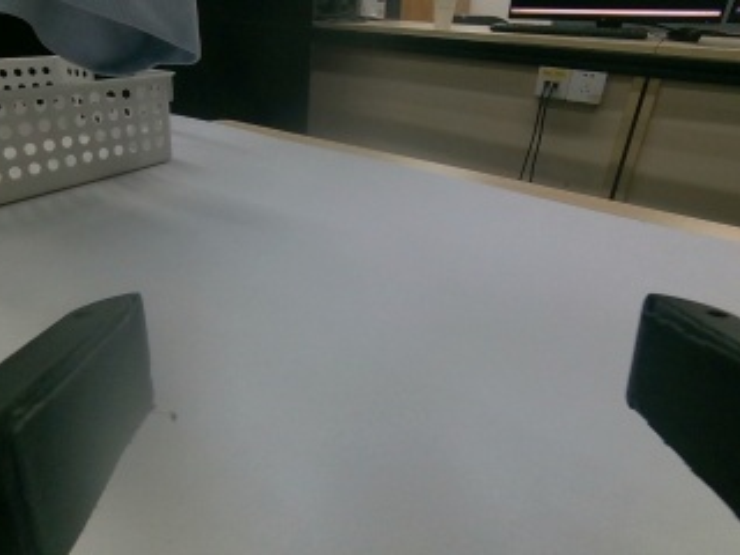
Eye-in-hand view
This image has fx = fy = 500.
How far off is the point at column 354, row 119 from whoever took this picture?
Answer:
The depth is 171 centimetres.
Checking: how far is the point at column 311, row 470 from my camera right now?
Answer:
It's 18 centimetres away.
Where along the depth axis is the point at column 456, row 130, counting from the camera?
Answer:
It's about 155 centimetres away.
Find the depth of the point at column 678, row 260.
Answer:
The depth is 35 centimetres.
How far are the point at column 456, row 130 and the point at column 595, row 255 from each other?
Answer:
Roughly 128 centimetres in a straight line.
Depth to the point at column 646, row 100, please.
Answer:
Close to 129 centimetres.
